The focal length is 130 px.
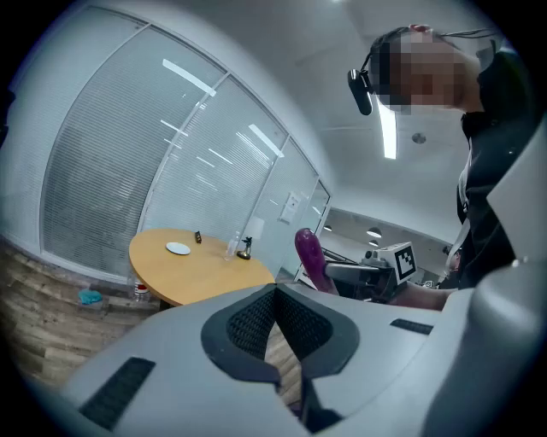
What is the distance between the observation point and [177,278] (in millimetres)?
466

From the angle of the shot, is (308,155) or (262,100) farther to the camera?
(308,155)

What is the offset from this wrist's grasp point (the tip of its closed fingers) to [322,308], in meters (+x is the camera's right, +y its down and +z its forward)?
(0.020, -0.002, -0.047)

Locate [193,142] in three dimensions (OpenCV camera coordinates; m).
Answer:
(-0.733, -0.723, 0.972)

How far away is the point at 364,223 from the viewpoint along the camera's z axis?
377.5 cm

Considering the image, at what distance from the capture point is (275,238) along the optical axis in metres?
2.11

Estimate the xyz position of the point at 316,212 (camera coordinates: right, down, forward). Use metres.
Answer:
(1.015, -0.169, 2.918)

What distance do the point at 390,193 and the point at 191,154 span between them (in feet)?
11.80

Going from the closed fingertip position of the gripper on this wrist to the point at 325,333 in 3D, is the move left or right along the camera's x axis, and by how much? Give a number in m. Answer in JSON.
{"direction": "right", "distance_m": 0.018}

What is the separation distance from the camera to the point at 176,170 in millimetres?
953

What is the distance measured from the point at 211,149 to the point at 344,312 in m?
1.44

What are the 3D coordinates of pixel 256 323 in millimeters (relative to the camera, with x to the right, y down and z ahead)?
(-11, 71, 75)

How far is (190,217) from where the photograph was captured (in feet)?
3.77

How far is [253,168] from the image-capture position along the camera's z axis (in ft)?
4.88

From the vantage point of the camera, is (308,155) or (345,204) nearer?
(308,155)

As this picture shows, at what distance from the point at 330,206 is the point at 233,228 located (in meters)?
2.54

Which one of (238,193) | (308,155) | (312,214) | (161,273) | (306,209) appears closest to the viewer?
(161,273)

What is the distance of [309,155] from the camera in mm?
2089

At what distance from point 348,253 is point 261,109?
14.853ft

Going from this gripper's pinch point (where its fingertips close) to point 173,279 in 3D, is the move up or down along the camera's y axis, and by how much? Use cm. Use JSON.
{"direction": "down", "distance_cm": 20.5}

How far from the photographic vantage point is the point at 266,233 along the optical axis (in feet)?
6.34

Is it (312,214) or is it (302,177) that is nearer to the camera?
(302,177)

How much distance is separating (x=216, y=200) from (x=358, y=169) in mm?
2916

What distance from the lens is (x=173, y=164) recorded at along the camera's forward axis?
0.92 m

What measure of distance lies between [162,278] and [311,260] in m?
0.59

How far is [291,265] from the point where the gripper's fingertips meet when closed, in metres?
2.83

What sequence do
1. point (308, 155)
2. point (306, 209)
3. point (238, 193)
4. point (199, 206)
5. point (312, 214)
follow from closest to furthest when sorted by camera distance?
point (199, 206) < point (238, 193) < point (308, 155) < point (306, 209) < point (312, 214)
